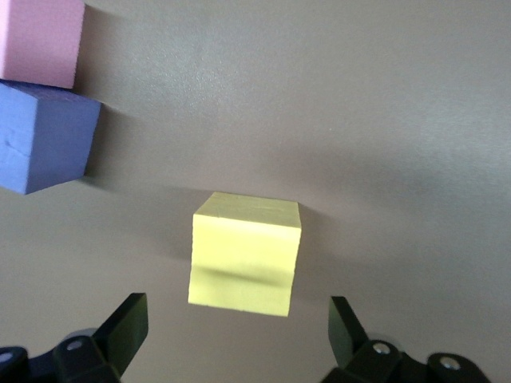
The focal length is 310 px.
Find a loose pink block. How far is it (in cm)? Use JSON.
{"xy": [40, 40], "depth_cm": 18.9}
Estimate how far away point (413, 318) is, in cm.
24.9
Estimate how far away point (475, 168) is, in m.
0.218
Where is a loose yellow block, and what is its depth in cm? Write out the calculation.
Location: (245, 254)
Endpoints: (192, 246), (296, 260)
Size in pixels = √((296 - 192)² + (260 - 246)²) = 105 px
True size ≈ 6.3 cm
Depth = focal length × true size / size in pixels = 310 × 6.3 / 105 = 18.6 cm
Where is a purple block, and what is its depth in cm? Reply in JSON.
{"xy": [43, 135], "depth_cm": 18.6}
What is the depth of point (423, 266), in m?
0.238
